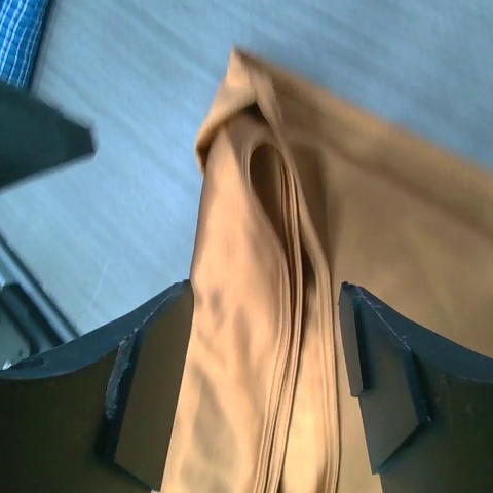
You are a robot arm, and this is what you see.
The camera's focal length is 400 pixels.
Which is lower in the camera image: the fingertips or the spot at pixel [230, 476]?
In the camera image, the spot at pixel [230, 476] appears lower than the fingertips.

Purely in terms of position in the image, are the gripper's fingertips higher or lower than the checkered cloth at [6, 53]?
In the image, the gripper's fingertips appear lower than the checkered cloth at [6, 53].

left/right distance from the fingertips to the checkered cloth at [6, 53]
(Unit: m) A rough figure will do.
About 0.18 metres left, I think.

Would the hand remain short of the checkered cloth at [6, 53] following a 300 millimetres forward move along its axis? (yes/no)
no

